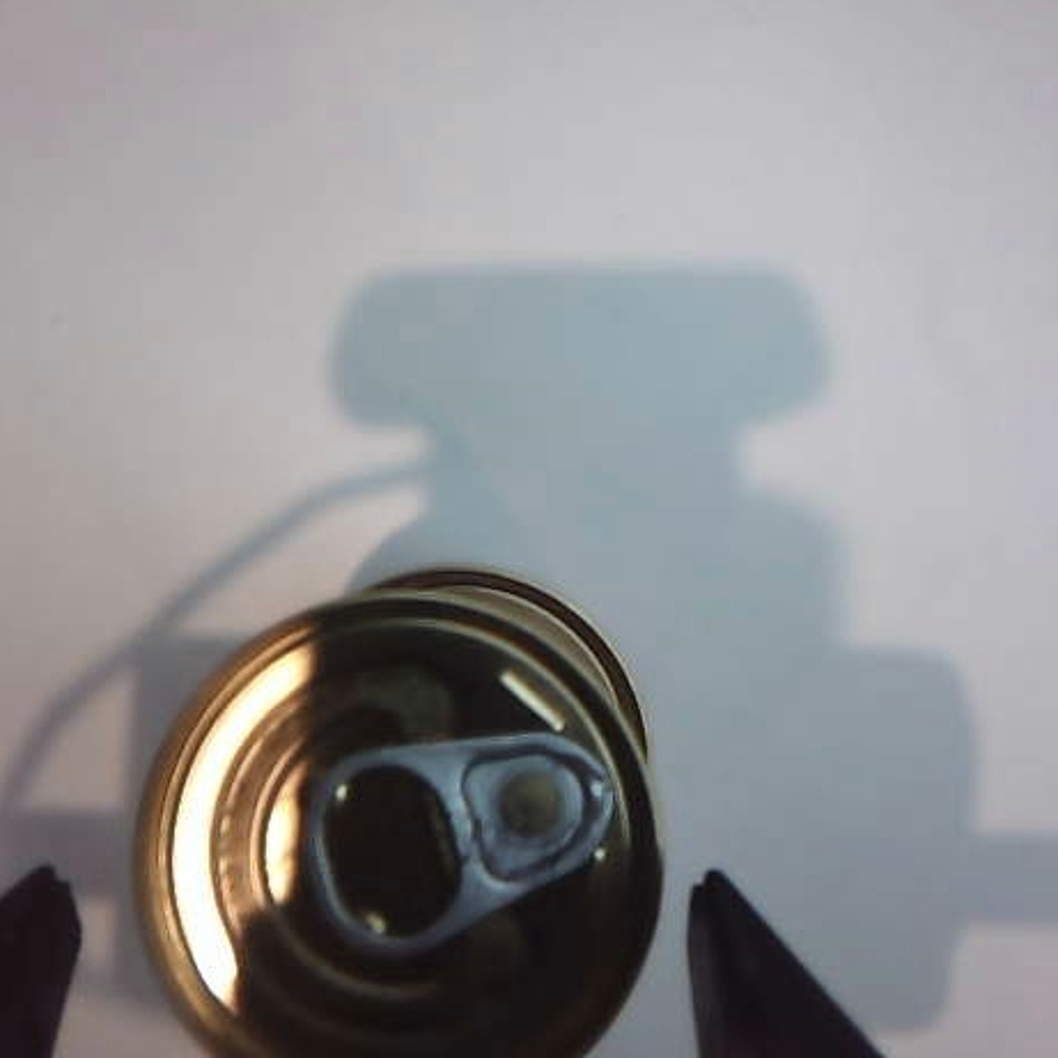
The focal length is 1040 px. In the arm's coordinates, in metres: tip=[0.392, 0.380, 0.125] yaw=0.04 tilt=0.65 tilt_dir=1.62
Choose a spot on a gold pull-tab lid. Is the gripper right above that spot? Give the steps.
Gold pull-tab lid: pixel (407, 838)
Going straight down, the gripper lands at: (400, 878)
Offset right in the picture ≈ 0.000 m
Offset up in the picture ≈ 0.004 m
Picture right, in the arm's axes = (cos(yaw), sin(yaw)) = (cos(0.04), sin(0.04)) = (0.999, 0.040)
Picture up, in the arm's axes = (-sin(yaw), cos(yaw)) = (-0.040, 0.999)
Move = offset right × picture right + offset up × picture up = 0.000 × (0.999, 0.040) + 0.004 × (-0.040, 0.999) = (0.000, 0.004) m
Target = tip + move = (0.392, 0.380) + (0.000, 0.004) = (0.392, 0.384) m
Length of the move = √(0.000² + 0.004²) = 0.004 m
Lined up (within 0.02 m)? 0.004 < 0.02, so yes
